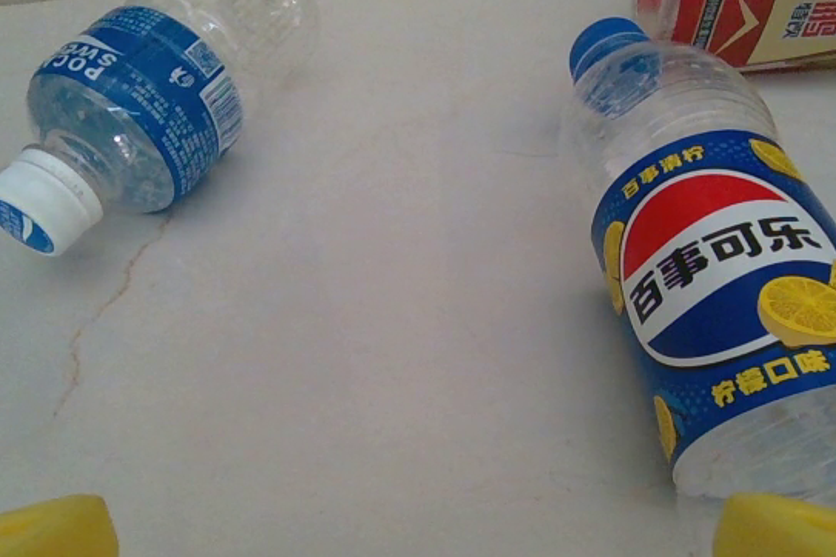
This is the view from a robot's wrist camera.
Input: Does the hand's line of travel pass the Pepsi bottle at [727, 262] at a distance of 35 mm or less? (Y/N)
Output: N
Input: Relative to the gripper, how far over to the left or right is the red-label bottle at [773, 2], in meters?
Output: Right by 0.143 m
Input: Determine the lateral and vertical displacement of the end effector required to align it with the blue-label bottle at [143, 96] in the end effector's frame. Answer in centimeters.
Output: Left by 9.1 cm, up by 4.6 cm
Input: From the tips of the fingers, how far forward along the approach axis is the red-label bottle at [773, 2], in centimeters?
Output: 19.6 cm
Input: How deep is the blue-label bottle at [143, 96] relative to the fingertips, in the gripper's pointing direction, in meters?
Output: 0.143 m
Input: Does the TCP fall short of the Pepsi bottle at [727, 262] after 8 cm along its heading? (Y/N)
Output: N
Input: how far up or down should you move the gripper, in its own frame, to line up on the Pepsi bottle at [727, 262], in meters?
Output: Up by 0.022 m
